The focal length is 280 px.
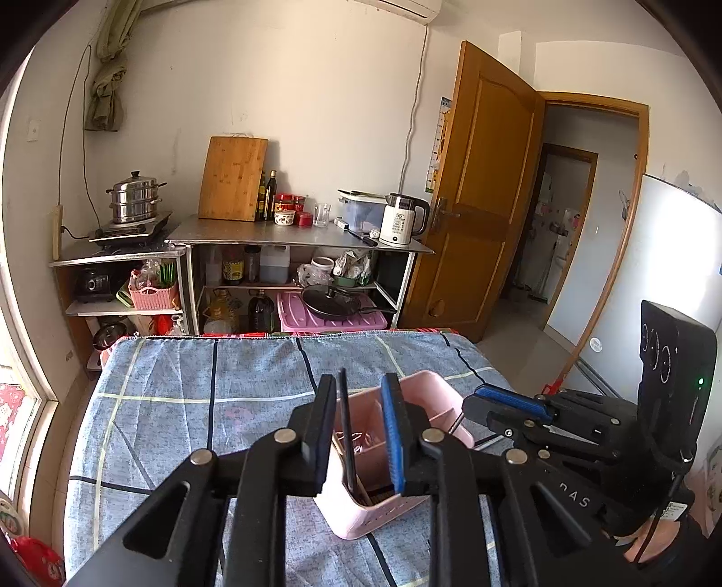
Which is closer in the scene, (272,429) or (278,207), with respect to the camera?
(272,429)

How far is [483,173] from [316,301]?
1156 millimetres

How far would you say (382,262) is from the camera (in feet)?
5.359

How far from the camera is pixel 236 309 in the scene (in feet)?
4.834

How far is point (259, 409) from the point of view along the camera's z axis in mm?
363

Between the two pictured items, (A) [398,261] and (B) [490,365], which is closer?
(B) [490,365]

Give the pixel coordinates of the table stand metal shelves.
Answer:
[293,235]

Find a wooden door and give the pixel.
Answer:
(479, 190)

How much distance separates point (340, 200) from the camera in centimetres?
139.6

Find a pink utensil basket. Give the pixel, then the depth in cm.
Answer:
(433,398), 29.2 cm

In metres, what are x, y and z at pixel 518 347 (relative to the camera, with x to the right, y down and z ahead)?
(1.409, 0.320, 2.118)

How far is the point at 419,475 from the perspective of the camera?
0.226 ft

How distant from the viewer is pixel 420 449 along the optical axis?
77 mm

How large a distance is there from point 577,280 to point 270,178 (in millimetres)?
2816

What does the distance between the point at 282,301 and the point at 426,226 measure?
84.5cm

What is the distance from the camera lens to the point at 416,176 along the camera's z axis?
1569mm

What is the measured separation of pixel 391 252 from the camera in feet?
5.234

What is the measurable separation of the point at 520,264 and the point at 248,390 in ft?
11.775

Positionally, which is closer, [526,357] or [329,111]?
[329,111]

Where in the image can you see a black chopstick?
(348, 434)

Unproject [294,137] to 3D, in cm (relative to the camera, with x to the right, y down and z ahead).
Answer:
(-32.4, -91.0, 123.2)
